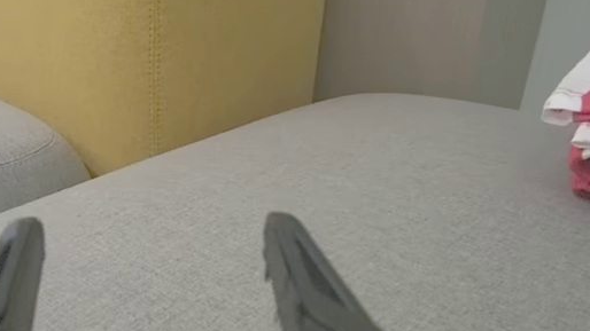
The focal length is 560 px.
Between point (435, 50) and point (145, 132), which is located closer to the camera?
point (145, 132)

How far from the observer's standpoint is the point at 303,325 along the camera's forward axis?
8.2cm

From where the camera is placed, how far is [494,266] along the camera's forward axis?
0.282 m

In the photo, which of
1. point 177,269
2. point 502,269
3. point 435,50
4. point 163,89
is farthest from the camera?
point 435,50

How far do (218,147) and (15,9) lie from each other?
13.95 inches

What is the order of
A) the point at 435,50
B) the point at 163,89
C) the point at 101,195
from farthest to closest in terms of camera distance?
1. the point at 435,50
2. the point at 163,89
3. the point at 101,195

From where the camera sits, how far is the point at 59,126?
603mm

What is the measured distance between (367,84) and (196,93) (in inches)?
10.41

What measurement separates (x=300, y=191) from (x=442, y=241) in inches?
3.23

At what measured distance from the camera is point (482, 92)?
0.736 metres

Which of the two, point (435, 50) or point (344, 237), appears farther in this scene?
point (435, 50)

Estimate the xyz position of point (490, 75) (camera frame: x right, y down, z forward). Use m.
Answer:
(0.223, -0.107, 0.741)

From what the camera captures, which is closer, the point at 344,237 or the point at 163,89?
the point at 344,237

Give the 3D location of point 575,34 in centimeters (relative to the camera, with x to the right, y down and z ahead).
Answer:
(36.1, -17.2, 85.2)

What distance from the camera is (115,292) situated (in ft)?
0.741

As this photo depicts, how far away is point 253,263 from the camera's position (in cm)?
25.8

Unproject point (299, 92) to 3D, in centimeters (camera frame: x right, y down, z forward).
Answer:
(0.2, -9.1, 71.9)

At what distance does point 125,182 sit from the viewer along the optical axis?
0.351m

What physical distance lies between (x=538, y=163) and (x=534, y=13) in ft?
1.537

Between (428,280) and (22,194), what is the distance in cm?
36.6

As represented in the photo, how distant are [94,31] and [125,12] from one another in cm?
4.4

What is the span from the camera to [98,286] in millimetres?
230

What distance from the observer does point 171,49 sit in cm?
53.5
